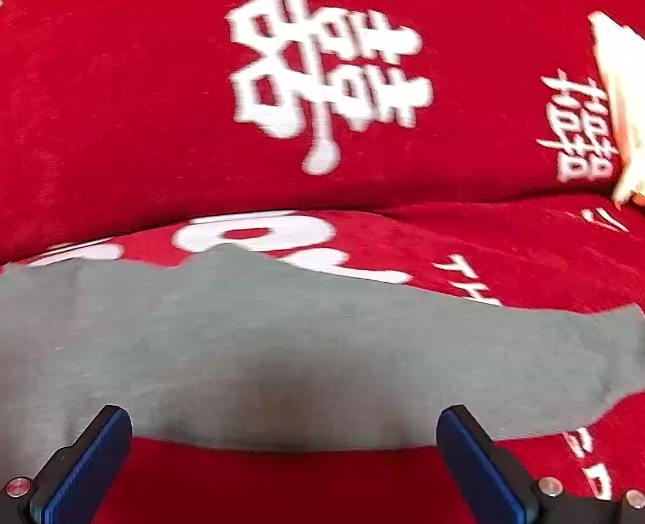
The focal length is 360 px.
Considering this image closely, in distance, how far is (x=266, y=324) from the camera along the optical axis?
0.681 ft

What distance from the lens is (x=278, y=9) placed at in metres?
0.271

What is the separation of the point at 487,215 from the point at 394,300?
185mm

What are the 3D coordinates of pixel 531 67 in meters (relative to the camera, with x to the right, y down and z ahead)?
(0.256, -0.239, 0.340)

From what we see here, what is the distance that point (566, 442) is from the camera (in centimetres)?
15.9

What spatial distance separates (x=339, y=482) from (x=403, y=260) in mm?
205

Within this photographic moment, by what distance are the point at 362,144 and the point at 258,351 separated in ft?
0.725

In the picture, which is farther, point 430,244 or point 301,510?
point 430,244

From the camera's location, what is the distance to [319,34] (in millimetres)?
289

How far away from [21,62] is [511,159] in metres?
0.508

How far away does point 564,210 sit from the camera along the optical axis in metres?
0.388

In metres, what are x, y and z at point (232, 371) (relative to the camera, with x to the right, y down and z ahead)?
(-0.046, 0.056, 0.176)

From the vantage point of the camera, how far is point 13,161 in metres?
0.241

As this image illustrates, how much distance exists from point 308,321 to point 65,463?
6.34 inches

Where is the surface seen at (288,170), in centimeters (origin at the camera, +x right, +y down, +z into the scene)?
(-2.9, -8.4, 32.6)

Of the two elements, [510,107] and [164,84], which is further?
[510,107]

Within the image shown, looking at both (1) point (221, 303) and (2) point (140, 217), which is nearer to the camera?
(1) point (221, 303)

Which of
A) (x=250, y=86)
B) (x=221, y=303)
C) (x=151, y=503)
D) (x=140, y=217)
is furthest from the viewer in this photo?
(x=140, y=217)

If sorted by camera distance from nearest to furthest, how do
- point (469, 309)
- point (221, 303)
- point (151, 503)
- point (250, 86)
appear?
point (151, 503)
point (221, 303)
point (469, 309)
point (250, 86)

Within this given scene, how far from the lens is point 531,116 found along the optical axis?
352 millimetres

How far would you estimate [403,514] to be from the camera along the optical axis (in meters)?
0.124

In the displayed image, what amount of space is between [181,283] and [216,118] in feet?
0.497

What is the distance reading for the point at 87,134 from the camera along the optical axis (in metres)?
0.257
